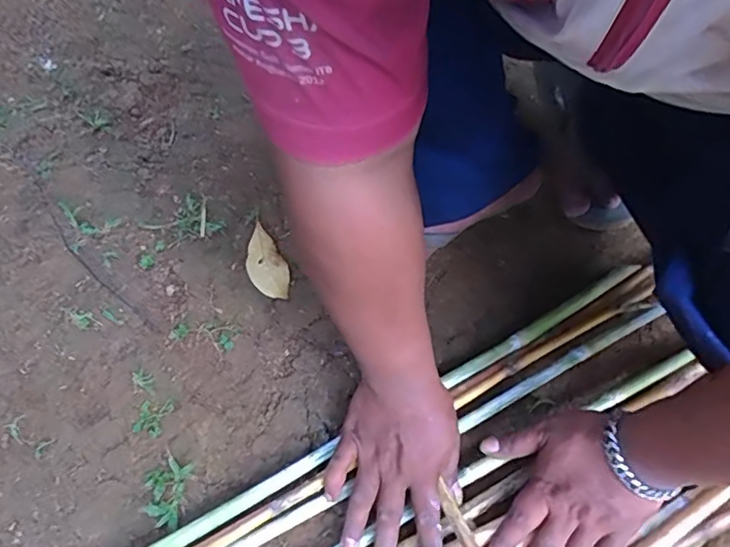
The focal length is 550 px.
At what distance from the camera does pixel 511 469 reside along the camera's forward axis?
540 mm

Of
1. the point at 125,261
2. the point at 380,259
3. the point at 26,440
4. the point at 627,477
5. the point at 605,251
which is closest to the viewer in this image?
the point at 380,259

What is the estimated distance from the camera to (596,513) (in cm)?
48.2

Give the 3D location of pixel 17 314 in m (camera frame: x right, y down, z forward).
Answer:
(-0.388, 0.046, 0.577)

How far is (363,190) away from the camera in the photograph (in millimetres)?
326

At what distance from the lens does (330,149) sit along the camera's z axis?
0.949ft

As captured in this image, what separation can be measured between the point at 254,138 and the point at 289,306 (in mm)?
240

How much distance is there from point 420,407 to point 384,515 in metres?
0.10

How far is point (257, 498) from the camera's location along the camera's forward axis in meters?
0.49

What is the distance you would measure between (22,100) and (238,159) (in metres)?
0.31

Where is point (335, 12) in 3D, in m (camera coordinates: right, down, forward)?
(-0.014, -0.109, 0.237)

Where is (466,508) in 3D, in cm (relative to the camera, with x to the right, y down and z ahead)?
(9.1, 21.6, 51.3)

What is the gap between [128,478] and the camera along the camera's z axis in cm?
51.3

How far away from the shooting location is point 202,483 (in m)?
0.51

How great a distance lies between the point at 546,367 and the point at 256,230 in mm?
349

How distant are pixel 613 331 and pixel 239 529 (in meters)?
0.43

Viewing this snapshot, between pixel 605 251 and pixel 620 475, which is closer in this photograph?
pixel 620 475

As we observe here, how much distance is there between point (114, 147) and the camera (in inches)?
26.88

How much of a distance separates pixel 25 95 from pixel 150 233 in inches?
11.26

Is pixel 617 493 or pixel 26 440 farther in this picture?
pixel 26 440

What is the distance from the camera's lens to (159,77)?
0.74 m

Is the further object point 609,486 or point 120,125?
point 120,125

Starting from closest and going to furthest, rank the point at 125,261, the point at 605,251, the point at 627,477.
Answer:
the point at 627,477 < the point at 125,261 < the point at 605,251
